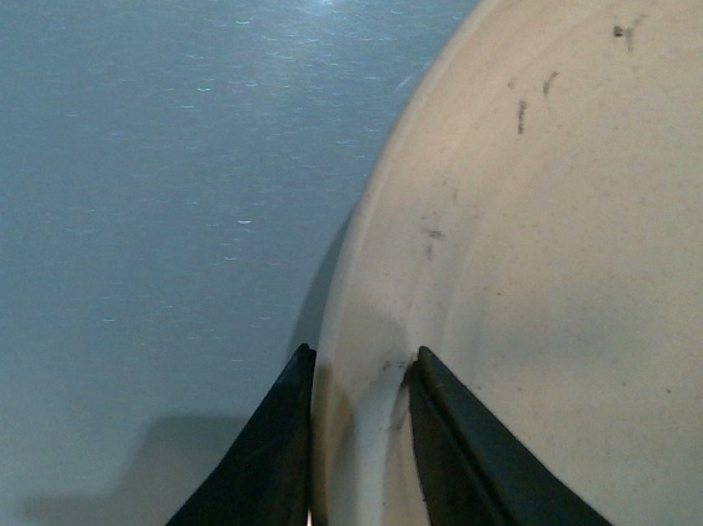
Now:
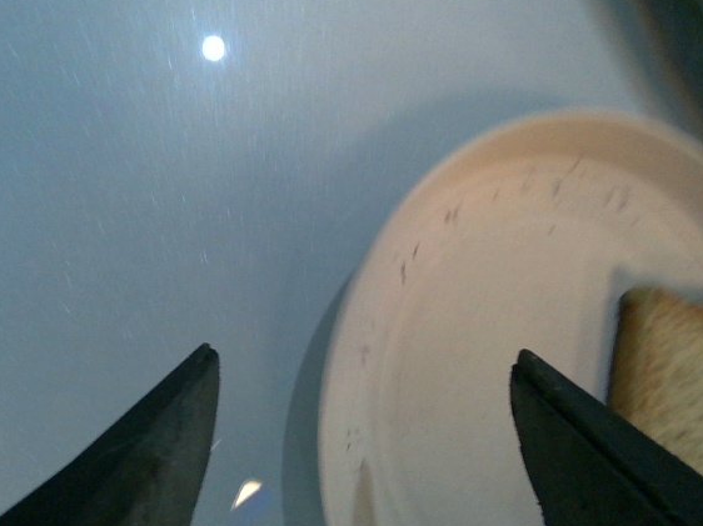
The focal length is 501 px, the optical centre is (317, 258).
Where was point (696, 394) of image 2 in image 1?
out of view
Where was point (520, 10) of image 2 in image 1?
out of view
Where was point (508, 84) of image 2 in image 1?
out of view
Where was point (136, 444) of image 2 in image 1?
on the gripper
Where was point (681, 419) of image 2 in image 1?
out of view
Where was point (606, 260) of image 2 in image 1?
out of view
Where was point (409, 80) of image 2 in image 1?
out of view
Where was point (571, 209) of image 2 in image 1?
out of view
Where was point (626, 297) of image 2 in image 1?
out of view
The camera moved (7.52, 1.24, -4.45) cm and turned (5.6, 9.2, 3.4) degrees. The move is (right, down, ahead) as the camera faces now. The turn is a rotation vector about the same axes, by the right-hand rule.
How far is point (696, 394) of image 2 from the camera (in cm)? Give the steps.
In image 1: out of view, so can't triangulate
Depth by eye ≈ 19.1 cm
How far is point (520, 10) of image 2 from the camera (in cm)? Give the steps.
In image 1: out of view, so can't triangulate
Depth by eye ≈ 22.1 cm
